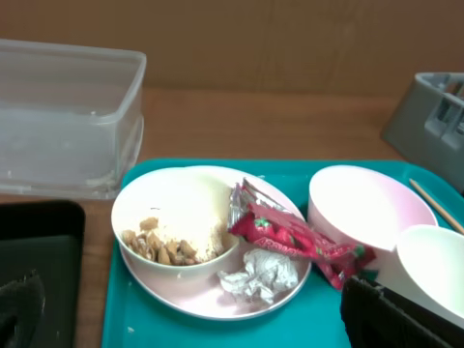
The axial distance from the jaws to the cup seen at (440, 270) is 9.8 cm.
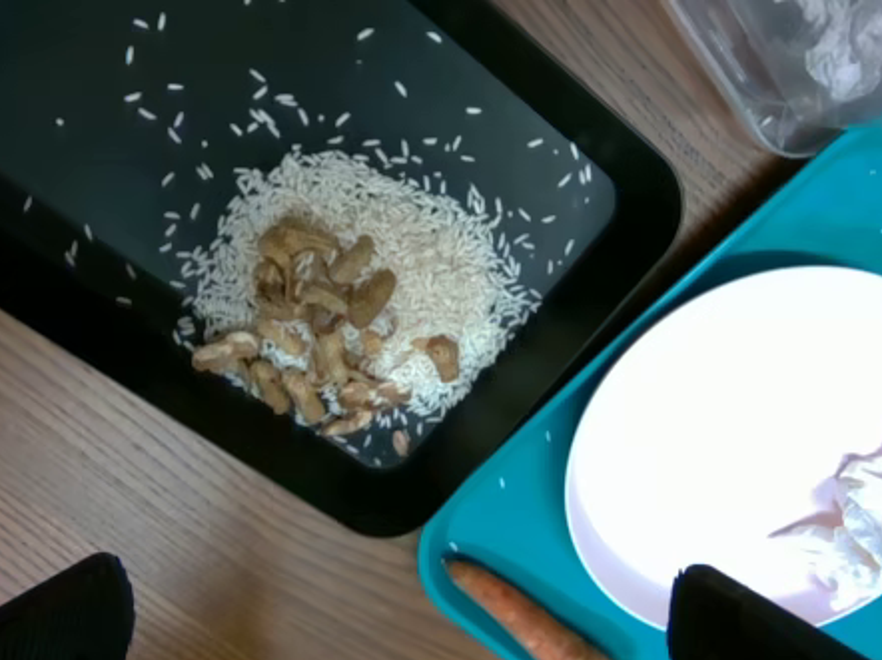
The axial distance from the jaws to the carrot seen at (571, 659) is 15.0 cm.
